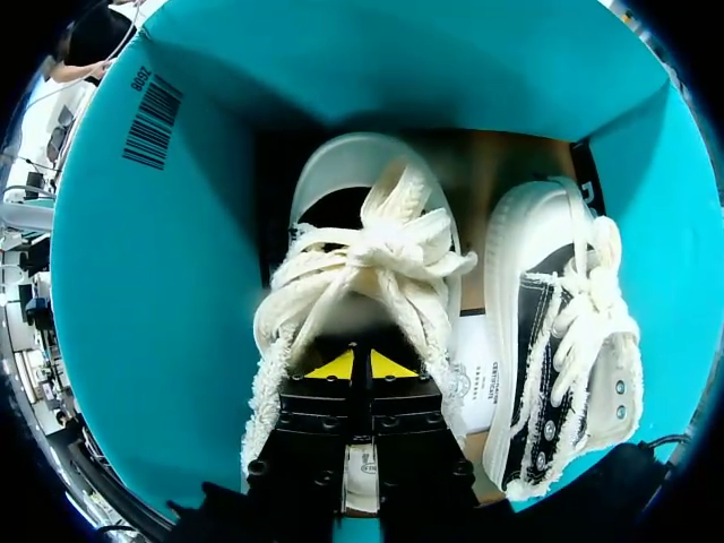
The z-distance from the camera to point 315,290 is 0.09 meters.
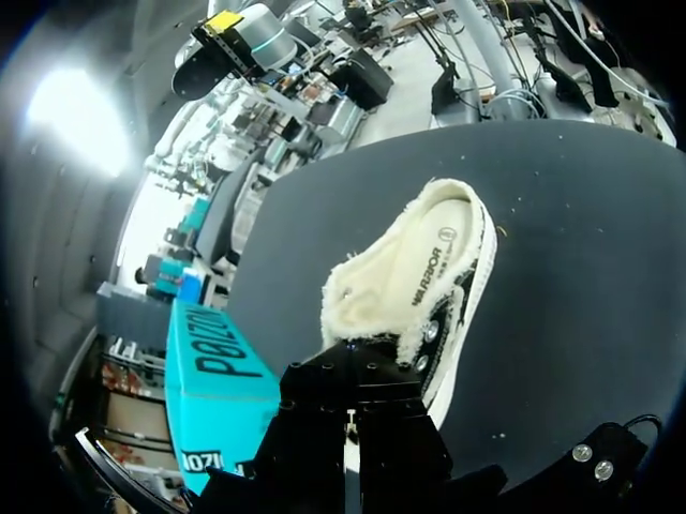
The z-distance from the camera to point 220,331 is 0.40 meters.
